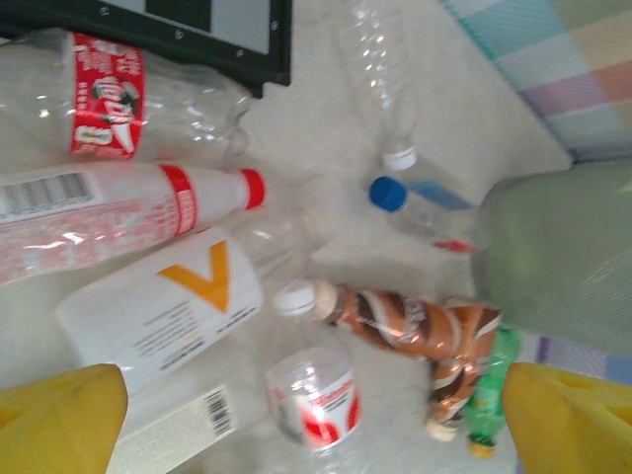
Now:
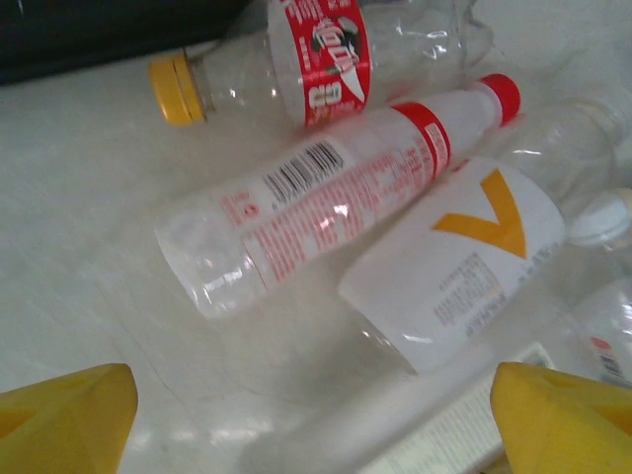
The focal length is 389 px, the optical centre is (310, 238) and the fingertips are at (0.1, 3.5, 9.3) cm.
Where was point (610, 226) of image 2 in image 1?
[301, 304]
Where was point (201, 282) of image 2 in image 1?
out of view
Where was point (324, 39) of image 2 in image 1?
[103, 92]
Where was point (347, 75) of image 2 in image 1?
[119, 127]
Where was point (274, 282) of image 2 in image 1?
out of view
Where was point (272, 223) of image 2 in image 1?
out of view
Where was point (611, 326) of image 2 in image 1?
[289, 381]
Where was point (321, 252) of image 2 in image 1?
[45, 270]
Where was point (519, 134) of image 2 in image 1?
[255, 220]
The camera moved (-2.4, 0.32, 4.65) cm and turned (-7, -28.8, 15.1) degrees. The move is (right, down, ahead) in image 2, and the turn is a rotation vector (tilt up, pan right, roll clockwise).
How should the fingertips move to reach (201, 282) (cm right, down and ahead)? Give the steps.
Same point in image 1: out of view, so can't triangulate
Depth: about 15.9 cm
Right of the camera = (x - centre x) * depth / focal length = (201 - 310) * 15.9 / 389 = -4.5 cm
Down from the camera = (y - centre y) * depth / focal length = (282 - 238) * 15.9 / 389 = 1.8 cm
Offset = (right, down, depth) - fingertips = (-4.5, 1.8, 15.9) - (0.1, 3.5, 9.3) = (-4.6, -1.7, 6.6) cm
Between the fingers? no
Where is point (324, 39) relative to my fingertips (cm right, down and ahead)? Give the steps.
Same point in image 1: (103, 92)
Lens distortion: small
Corrected for the turn = (103, 92) rotated by (7, 28.8, -15.1) degrees = (277, 90)
Parallax in y = 90 - 39 = 51 px
Pixels from centre = 90 - 238 = -148 px
Depth = (focal length * move down - pixels from centre * move ahead) / parallax = (389 * 0.32 - (-148) * 4.65) / 51 = (124.48 - (-688.2)) / 51 = 812.68 / 51 = 15.9 cm
Right of the camera = (x - centre x) * depth / focal length = (324 - 310) * 15.9 / 389 = 0.6 cm
Down from the camera = (y - centre y) * depth / focal length = (39 - 238) * 15.9 / 389 = -8.1 cm
Offset = (right, down, depth) - fingertips = (0.6, -8.1, 15.9) - (0.1, 3.5, 9.3) = (0.5, -11.6, 6.6) cm
Between the fingers? no
